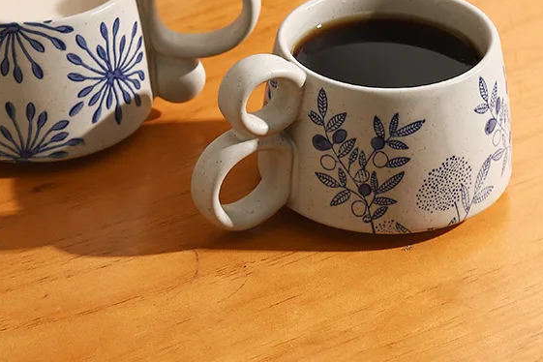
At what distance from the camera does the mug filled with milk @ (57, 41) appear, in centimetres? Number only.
78.5
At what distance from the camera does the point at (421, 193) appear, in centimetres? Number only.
75.8
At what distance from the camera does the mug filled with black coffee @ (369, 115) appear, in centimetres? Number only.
74.7
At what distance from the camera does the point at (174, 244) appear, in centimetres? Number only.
77.8
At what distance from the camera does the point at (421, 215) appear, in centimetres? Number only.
76.3
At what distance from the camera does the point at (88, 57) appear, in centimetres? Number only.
79.2
